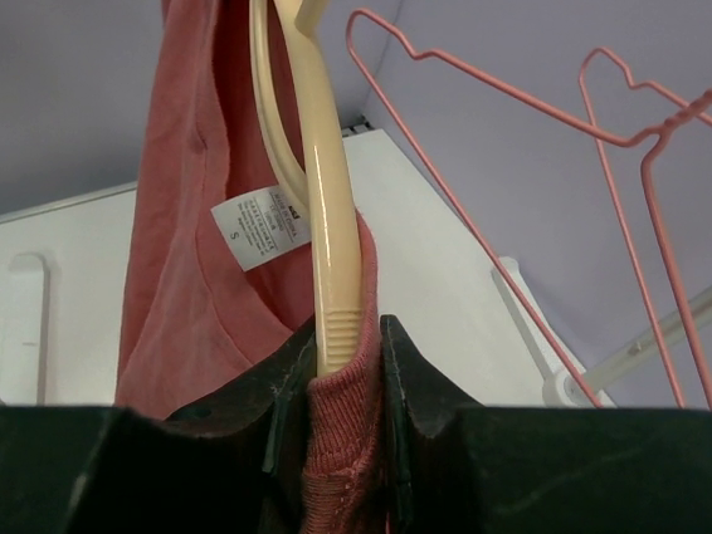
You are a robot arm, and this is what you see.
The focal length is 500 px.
Prompt: the spot at [332, 73] vs the spot at [317, 461], which is further away
Response: the spot at [332, 73]

Prompt: What's the depth to the spot at [277, 67]? (in centimeters)
Response: ~17.0 centimeters

Prompt: In terms of distance to the camera, which is greater: the spot at [48, 138] or the spot at [453, 258]?
Response: the spot at [453, 258]

